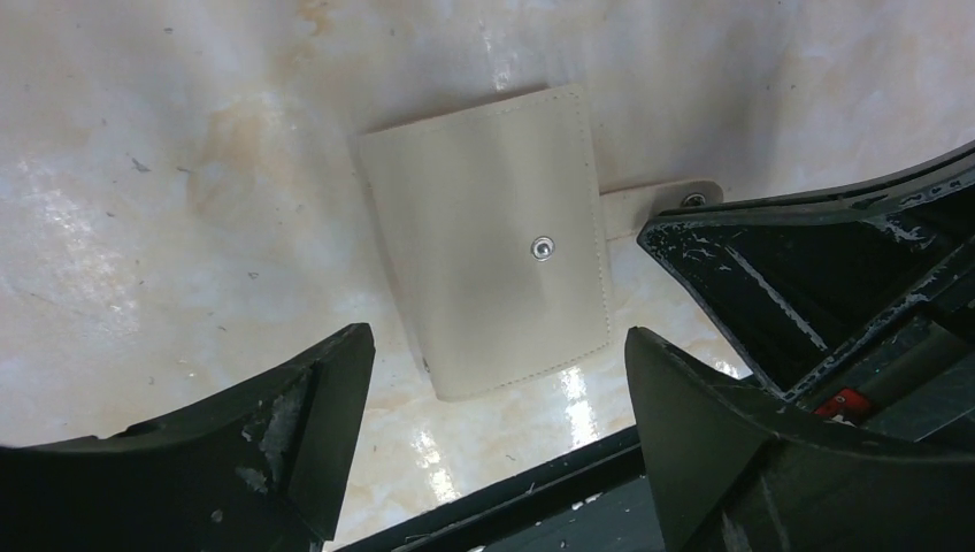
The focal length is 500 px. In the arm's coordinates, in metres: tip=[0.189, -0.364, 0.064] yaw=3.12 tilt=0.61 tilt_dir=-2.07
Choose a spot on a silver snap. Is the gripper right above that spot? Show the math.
Silver snap: at (543, 246)
Going straight down, the gripper lands at: (464, 296)
Gap right in the image ≈ 0.030 m
Gap up in the image ≈ 0.017 m
Image right, in the arm's axes = (cos(yaw), sin(yaw)) = (cos(3.12), sin(3.12)) = (-1.000, 0.022)
Image up, in the arm's axes = (-sin(yaw), cos(yaw)) = (-0.022, -1.000)
Move = gap right × image right + gap up × image up = 0.030 × (-1.000, 0.022) + 0.017 × (-0.022, -1.000) = (-0.030, -0.016) m
New position = tip + move = (0.189, -0.364) + (-0.030, -0.016) = (0.159, -0.380) m
Distance to move = √((-0.030)² + (-0.016)²) = 0.034 m
Lined up (within 0.02 m)? 0.034 ≥ 0.02, so no
